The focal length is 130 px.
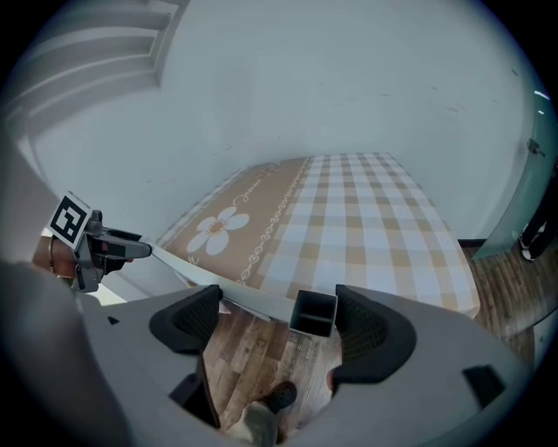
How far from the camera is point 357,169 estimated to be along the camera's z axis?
0.370m

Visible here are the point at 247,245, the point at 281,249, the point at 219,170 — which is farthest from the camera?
the point at 219,170

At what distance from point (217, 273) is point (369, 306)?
0.747 feet

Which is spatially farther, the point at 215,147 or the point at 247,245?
the point at 215,147

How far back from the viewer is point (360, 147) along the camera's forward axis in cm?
52.0

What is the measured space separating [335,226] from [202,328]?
9.04 inches

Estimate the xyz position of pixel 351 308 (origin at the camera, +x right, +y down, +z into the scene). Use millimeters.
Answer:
(49, 58, 72)

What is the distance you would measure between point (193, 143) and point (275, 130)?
66.7 centimetres

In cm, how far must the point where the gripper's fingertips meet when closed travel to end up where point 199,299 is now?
5.7

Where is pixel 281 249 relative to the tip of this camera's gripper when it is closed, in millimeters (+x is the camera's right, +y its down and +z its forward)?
(12, -7, 116)

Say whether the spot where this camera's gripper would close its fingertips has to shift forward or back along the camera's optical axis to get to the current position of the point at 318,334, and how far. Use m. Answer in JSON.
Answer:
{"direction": "back", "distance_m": 0.039}

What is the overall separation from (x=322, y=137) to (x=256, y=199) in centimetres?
46.7

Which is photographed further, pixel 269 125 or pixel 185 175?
pixel 185 175

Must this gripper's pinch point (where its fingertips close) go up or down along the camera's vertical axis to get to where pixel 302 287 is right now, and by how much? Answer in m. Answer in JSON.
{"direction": "down", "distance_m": 0.035}

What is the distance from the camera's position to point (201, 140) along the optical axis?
76.8 centimetres

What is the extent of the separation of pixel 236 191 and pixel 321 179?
0.988 ft

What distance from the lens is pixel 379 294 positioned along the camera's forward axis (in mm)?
71

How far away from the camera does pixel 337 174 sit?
1.237ft

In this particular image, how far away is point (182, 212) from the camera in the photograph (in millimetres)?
860

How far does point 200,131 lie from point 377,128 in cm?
104.6

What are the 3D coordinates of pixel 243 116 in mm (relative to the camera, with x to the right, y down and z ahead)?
(-189, -575, 595)

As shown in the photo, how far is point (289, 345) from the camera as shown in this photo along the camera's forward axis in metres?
0.577

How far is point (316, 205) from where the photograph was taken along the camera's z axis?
287 millimetres

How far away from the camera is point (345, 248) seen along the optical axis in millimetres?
186

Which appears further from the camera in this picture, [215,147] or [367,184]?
[215,147]

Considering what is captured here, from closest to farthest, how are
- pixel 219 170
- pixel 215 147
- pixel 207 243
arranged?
pixel 207 243 < pixel 215 147 < pixel 219 170

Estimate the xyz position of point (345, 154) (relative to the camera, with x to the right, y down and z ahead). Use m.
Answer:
(0.293, -0.297, 0.503)
